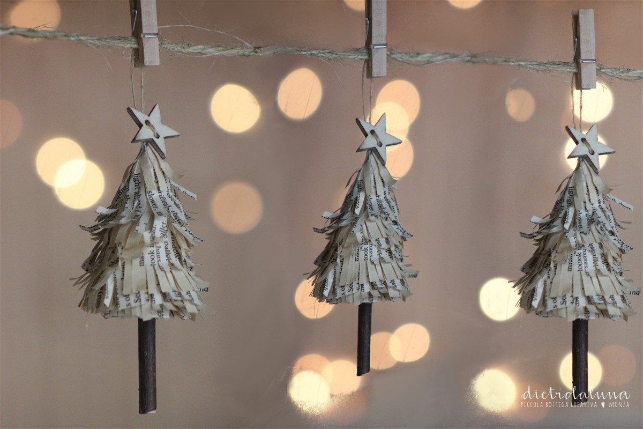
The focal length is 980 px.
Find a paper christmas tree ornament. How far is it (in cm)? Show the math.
Position in the image: (365, 239)
Opposite edges: (357, 373), (384, 115)
Size in the image = √((384 - 357)² + (373 - 115)²) = 259 px
True size ≈ 14.8 cm
Depth = focal length × true size / size in the image = 980 × 14.8 / 259 = 56.0 cm
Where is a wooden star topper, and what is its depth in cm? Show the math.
Position in the image: (151, 129)
Opposite edges: (131, 107), (164, 158)
Size in the image = √((164 - 131)² + (158 - 107)²) = 61 px
True size ≈ 3.3 cm
Depth = focal length × true size / size in the image = 980 × 3.3 / 61 = 53.0 cm
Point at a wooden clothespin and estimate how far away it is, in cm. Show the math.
Position in the image: (584, 48)
Opposite edges: (582, 9), (586, 89)
Size in the image = √((586 - 582)² + (89 - 9)²) = 80 px
True size ≈ 4.8 cm
Depth = focal length × true size / size in the image = 980 × 4.8 / 80 = 58.8 cm
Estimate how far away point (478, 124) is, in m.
0.671
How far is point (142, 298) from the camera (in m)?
0.507
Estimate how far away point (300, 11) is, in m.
0.653
